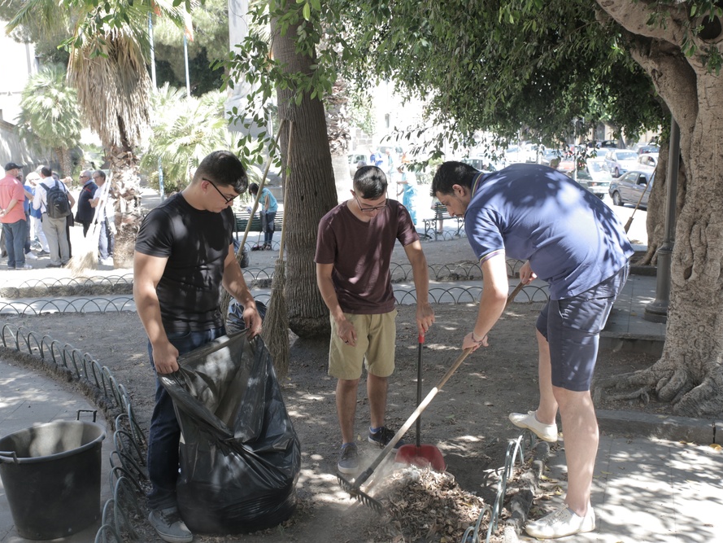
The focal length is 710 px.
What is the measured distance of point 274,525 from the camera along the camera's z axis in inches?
136

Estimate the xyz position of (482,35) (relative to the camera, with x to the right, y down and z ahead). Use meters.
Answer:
(1.10, -2.15, 6.49)

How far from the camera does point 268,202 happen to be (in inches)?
536

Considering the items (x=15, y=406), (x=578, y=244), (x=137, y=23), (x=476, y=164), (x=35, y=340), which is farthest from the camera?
(x=476, y=164)

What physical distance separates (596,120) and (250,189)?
6.65m

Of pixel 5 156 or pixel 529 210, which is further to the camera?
pixel 5 156

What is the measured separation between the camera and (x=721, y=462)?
4118 mm

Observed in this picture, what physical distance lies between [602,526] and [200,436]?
1958 millimetres

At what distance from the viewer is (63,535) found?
338 centimetres

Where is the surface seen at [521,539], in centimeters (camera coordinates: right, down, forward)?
(74, 124, 330)

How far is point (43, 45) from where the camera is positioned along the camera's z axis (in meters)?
36.9

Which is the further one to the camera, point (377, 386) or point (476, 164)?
point (476, 164)

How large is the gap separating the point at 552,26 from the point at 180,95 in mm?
18693

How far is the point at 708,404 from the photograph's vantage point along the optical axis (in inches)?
182

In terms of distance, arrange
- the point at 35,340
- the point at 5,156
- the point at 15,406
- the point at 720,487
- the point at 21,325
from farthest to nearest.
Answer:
the point at 5,156, the point at 21,325, the point at 35,340, the point at 15,406, the point at 720,487

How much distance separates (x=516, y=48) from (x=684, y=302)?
9.37 ft

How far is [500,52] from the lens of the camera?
6541mm

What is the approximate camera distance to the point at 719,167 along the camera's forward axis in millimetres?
4556

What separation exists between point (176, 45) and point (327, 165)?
30558 millimetres

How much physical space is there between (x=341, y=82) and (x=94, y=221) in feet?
17.9

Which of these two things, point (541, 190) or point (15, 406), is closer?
point (541, 190)

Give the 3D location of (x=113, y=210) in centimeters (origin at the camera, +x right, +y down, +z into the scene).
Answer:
(-422, -104, 1201)

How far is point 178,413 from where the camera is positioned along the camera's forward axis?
327cm
